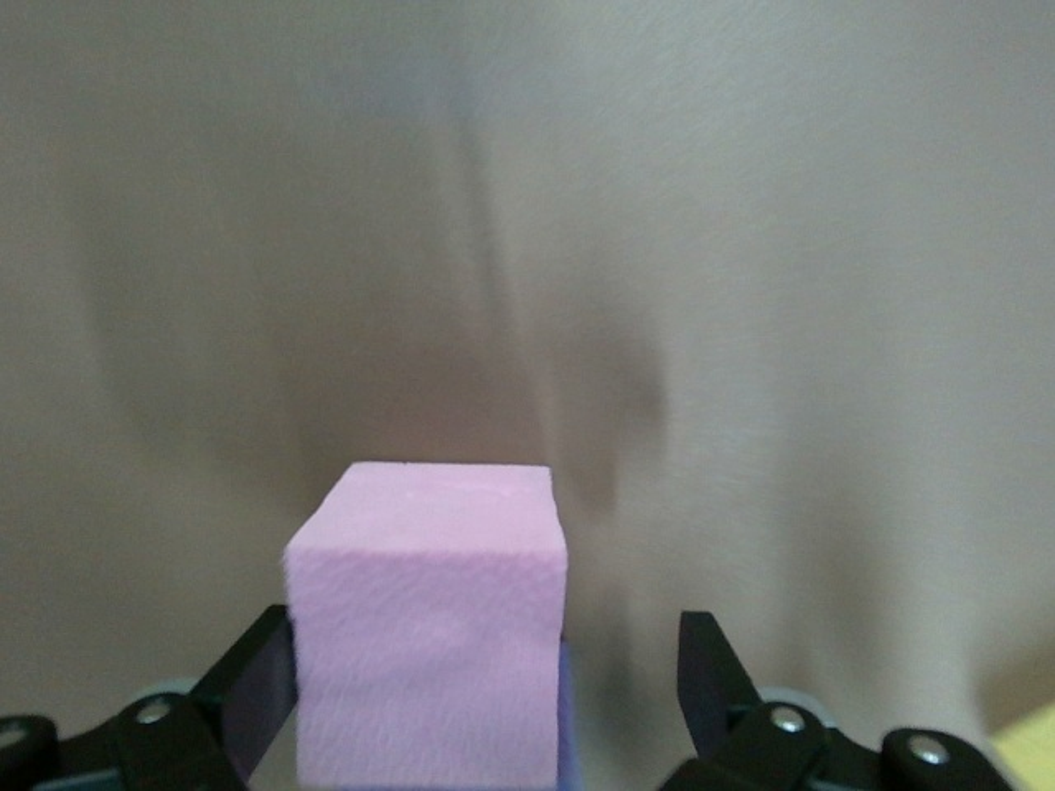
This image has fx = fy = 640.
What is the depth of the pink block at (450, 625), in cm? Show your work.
True size: about 5.8 cm
Edges: (295, 624), (562, 627)
Apparent size = sqrt((562 - 295)^2 + (627 - 624)^2) = 267 px
Distance from the camera = focal length * true size / apparent size = 640 * 5.8 / 267 = 13.9 cm
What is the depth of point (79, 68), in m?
0.172
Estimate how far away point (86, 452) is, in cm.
19.5
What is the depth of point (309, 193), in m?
0.178
